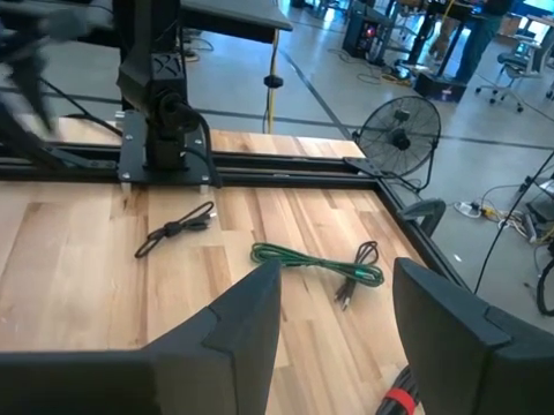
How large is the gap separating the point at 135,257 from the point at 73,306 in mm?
84

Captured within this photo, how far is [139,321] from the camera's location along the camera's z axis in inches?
15.16

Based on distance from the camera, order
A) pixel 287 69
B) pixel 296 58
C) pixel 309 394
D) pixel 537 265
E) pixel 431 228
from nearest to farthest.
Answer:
pixel 309 394
pixel 431 228
pixel 537 265
pixel 287 69
pixel 296 58

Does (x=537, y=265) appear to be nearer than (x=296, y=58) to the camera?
Yes

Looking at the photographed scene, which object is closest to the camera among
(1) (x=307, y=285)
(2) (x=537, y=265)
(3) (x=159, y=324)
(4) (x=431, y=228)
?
(3) (x=159, y=324)

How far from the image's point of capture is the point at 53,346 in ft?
1.15

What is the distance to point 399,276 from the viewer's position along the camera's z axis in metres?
0.10

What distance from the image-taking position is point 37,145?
48.3 cm

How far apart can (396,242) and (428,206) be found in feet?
0.30

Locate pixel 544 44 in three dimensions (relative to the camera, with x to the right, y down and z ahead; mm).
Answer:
(3492, -2136, 4609)

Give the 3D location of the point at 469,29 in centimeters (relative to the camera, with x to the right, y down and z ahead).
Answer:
(233.3, -216.3, 436.0)

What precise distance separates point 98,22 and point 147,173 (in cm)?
57.0

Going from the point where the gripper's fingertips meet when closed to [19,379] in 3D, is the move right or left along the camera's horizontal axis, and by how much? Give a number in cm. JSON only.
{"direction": "left", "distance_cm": 4.3}

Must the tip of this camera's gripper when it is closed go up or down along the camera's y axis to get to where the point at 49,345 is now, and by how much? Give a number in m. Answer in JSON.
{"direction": "down", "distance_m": 0.105}

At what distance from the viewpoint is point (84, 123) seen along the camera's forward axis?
64.0cm

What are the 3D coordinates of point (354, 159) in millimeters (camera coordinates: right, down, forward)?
(151, -92, 713)

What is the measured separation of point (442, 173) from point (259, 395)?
3.08 metres

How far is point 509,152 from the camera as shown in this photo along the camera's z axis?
3.49m

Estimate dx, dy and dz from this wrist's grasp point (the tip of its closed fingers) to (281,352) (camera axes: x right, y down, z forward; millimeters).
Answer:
(-14, 131, 280)

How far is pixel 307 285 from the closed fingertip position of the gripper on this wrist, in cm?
37.0

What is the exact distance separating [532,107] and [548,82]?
1.03m

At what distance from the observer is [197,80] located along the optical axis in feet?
10.25

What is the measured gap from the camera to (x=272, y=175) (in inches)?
24.44

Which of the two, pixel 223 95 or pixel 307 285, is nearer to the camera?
pixel 307 285

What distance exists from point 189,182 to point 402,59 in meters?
5.20

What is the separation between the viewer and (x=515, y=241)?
2.29 meters
